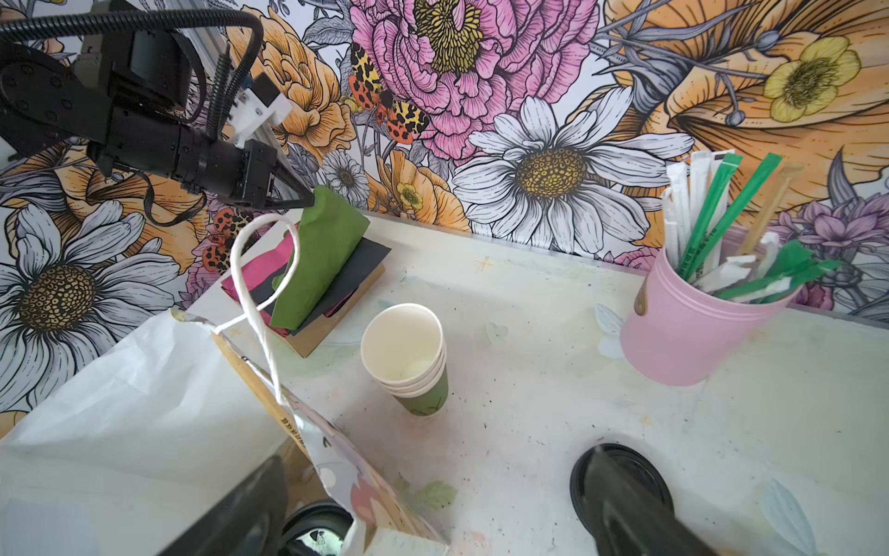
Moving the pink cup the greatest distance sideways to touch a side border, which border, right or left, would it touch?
Left
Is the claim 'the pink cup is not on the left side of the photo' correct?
Yes
